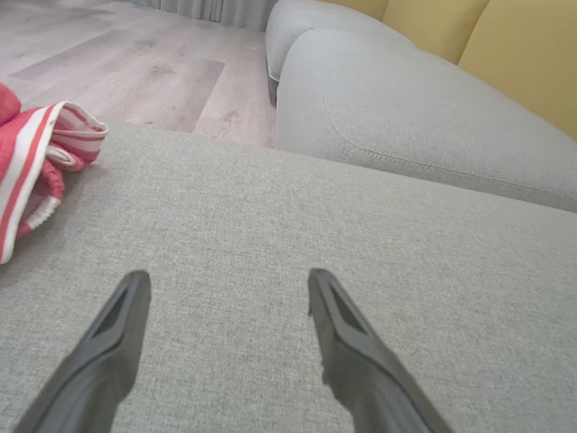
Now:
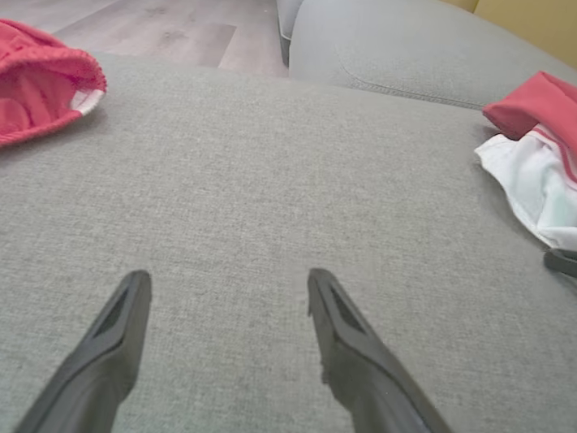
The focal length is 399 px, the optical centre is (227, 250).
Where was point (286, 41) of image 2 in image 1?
[274, 82]
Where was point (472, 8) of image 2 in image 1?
[457, 59]
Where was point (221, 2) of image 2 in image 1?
[210, 37]
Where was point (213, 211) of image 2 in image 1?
[187, 380]
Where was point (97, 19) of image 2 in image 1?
[85, 49]
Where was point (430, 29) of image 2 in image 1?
[420, 88]
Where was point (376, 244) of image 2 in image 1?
hidden
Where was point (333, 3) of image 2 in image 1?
[322, 53]
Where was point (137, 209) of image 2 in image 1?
hidden
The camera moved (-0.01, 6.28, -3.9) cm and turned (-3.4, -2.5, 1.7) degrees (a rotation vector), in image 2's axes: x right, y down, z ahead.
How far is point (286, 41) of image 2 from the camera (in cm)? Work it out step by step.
Match in image 1: (274, 82)
Lens distortion: small
With the camera's turn undone = (274, 82) rotated by (3.4, 2.5, -1.7) degrees = (288, 51)
Disparity in y = 51 - 41 = 10 px
Pixels from centre = 51 - 250 = -199 px
Depth = (focal length * move down - pixels from centre * move ahead) / disparity = (399 * 6.28 - (-199) * (-3.9)) / 10 = (2505.72 - 776.1) / 10 = 1729.62 / 10 = 173.0 cm
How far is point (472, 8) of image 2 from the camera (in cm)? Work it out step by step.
Match in image 1: (457, 59)
Lens distortion: too large to triangulate
Depth by eye ≈ 140.5 cm
